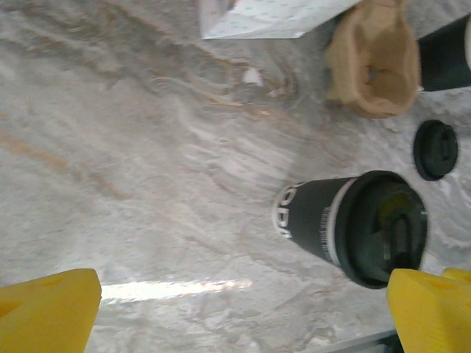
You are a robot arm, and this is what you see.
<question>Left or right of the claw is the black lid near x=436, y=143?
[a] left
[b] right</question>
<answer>[b]</answer>
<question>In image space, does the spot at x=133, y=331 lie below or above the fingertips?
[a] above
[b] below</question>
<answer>[b]</answer>
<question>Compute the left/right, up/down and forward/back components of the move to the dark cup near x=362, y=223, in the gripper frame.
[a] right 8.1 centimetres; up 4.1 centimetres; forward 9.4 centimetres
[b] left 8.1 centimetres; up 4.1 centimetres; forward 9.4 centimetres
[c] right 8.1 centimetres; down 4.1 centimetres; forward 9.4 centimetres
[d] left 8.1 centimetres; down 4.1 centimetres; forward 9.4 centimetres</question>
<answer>[c]</answer>
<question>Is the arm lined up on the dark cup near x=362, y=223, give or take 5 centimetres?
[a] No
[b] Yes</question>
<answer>[a]</answer>
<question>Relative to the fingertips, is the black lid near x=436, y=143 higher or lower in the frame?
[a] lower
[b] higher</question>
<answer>[b]</answer>
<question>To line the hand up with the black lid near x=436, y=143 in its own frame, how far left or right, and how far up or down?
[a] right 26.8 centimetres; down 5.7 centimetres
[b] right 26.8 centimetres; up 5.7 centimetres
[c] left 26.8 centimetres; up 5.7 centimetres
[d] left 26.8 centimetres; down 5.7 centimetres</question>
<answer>[a]</answer>
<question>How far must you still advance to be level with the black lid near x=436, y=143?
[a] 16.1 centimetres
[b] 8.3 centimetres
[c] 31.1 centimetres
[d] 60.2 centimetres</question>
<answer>[c]</answer>
